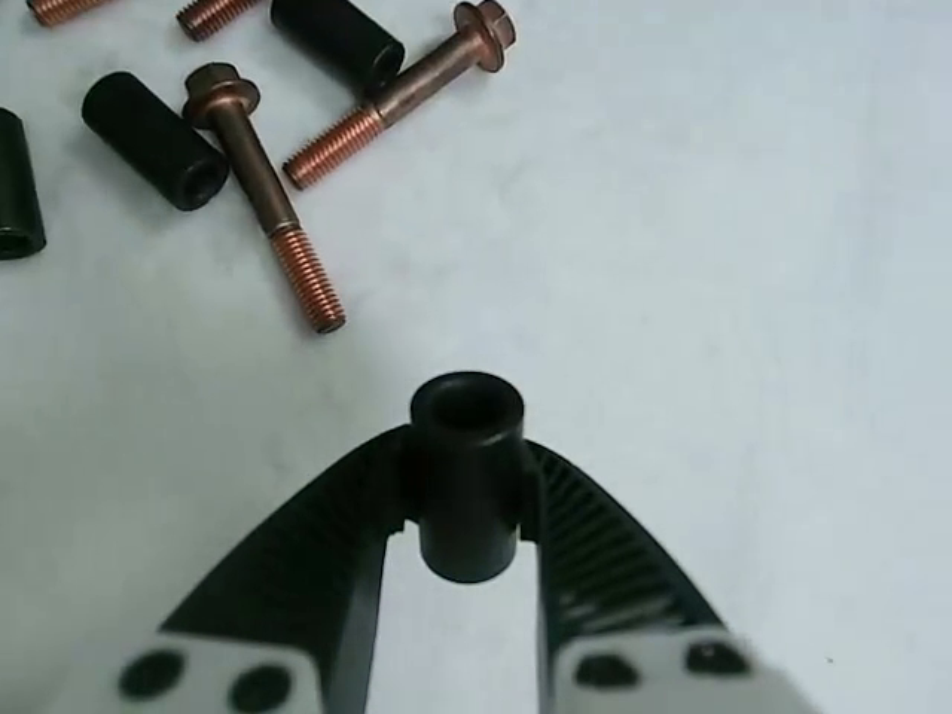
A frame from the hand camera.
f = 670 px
1. The sleeve at pixel (156, 140) is how far from the camera? Answer in a sentence.
From the lens, the sleeve at pixel (156, 140) is about 16.4 cm away.
2. Do you know how wide the sleeve at pixel (156, 140) is? Answer in a sentence.
Measured across, the sleeve at pixel (156, 140) comes to 1.7 cm.
